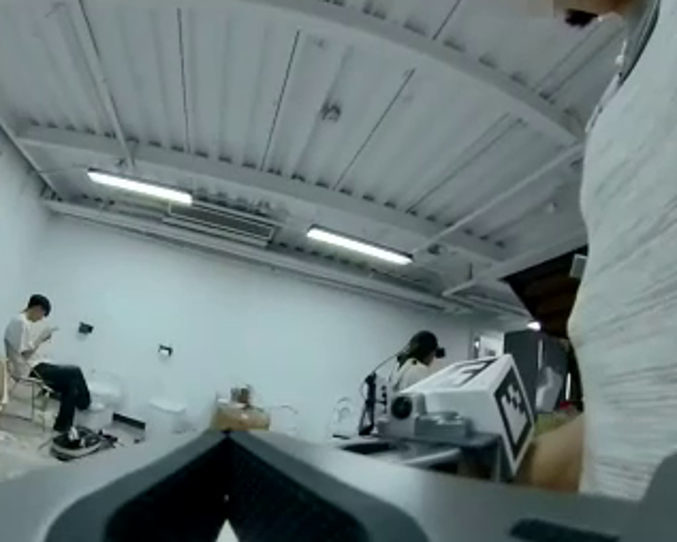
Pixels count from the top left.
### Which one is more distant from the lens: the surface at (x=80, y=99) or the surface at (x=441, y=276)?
the surface at (x=441, y=276)

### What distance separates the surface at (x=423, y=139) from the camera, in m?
2.43m

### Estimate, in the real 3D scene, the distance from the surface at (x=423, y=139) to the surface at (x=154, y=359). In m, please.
3.63m

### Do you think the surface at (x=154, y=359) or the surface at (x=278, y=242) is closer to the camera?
the surface at (x=154, y=359)

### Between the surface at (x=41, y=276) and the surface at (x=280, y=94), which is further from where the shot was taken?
the surface at (x=41, y=276)

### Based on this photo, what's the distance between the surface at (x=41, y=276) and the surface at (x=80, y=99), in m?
2.54m

